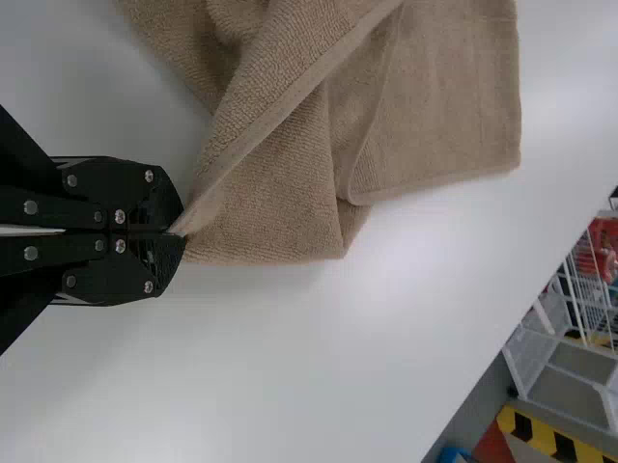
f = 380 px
Question: The spot at pixel x=36, y=413 is less than 0.4 metres from camera, true? (Y/N)
Answer: Y

Question: Compute the depth difference, the spot at pixel x=371, y=357 minus the spot at pixel x=323, y=125. [m] Leave out the unit.
Answer: 0.085

Question: The spot at pixel x=435, y=38 closer than 0.21 metres to the lens? (Y/N)
Answer: N

Question: Give me the depth of the spot at pixel x=45, y=389. [m] Leave out the unit.
Answer: 0.198

Question: From where this photo was taken, how far away is the spot at pixel x=558, y=377? [m] Leave out the unit.
Answer: 1.918

Question: How far off is the spot at pixel x=247, y=115 from whoever took this picture? [m] Leave out the unit.
Answer: 0.175

Question: How much distance lies between the spot at pixel x=323, y=125 and the spot at pixel x=435, y=38, point to point? [m] Leave out the unit.
Answer: 0.183

